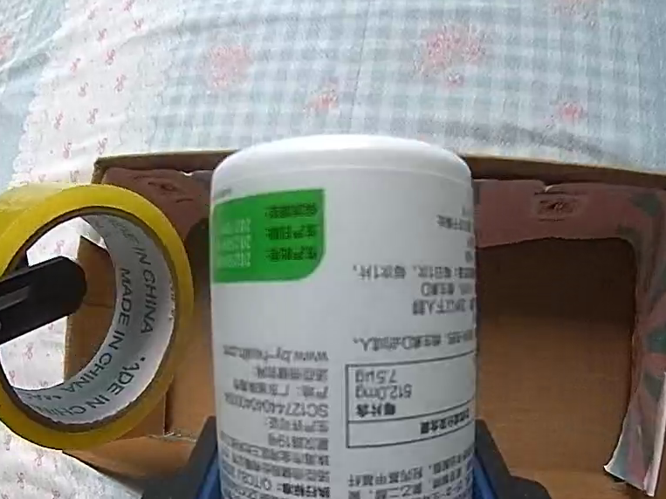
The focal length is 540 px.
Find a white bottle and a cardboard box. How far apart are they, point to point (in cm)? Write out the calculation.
White bottle: at (343, 255), depth ≈ 7.5 cm
Cardboard box: at (557, 305), depth ≈ 29.3 cm
Offset across the image ≈ 12.4 cm
Depth offset = 29.3 − 7.5 = 21.8 cm
Total distance = √(offset across the image² + depth offset²) = √(12.4² + 21.8²) = 25.1 cm
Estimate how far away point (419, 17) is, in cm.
34.0
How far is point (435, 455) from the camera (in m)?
0.081
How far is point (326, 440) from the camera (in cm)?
7.7
